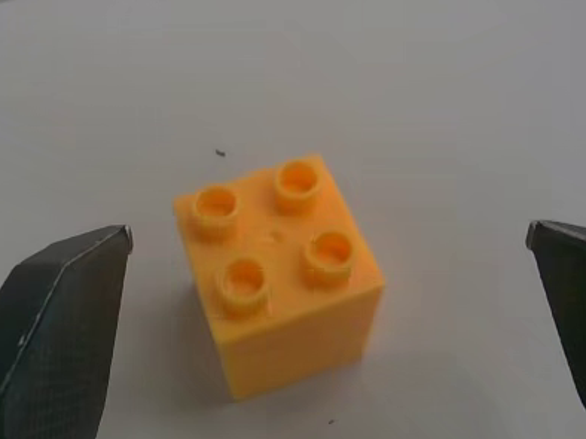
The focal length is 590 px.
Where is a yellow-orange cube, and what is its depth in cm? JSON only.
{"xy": [287, 279], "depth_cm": 9.9}
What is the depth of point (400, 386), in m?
0.111
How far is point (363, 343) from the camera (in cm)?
11.1
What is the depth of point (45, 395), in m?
0.064
